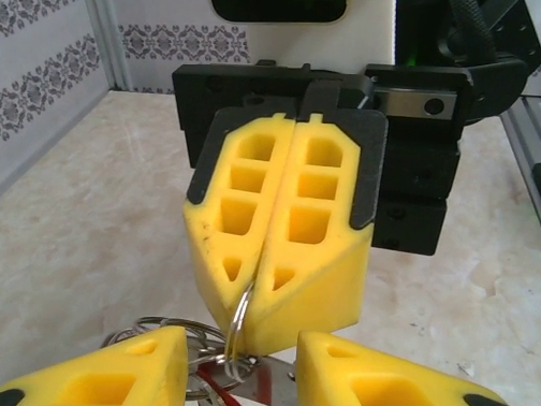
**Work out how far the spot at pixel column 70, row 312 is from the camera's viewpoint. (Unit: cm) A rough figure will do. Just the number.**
43

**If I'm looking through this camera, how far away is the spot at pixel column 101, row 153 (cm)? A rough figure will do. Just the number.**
66

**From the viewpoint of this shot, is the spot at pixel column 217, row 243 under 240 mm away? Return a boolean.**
True

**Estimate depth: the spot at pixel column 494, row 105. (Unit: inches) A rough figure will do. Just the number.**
9

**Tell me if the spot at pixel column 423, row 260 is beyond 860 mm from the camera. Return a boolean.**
False

